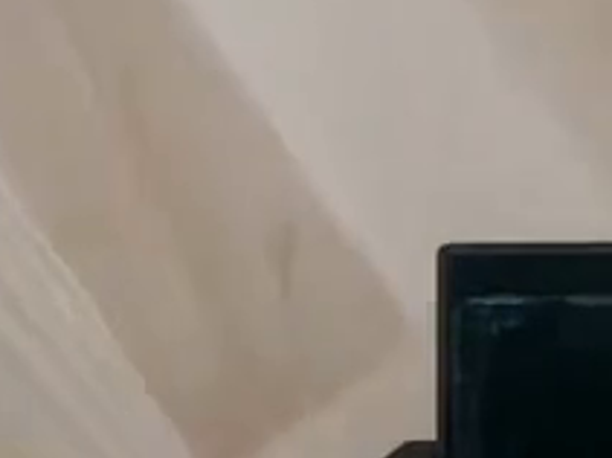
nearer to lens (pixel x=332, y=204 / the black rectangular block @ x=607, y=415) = The black rectangular block @ x=607, y=415
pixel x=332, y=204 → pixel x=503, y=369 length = 4 inches
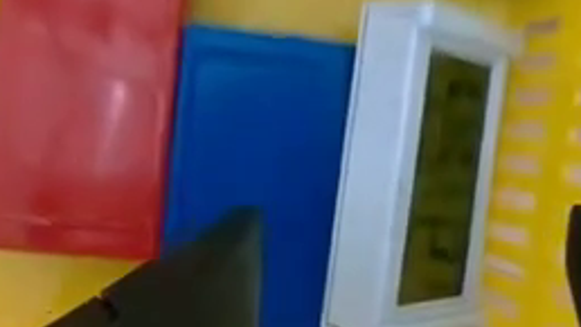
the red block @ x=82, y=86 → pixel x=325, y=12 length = 2 inches
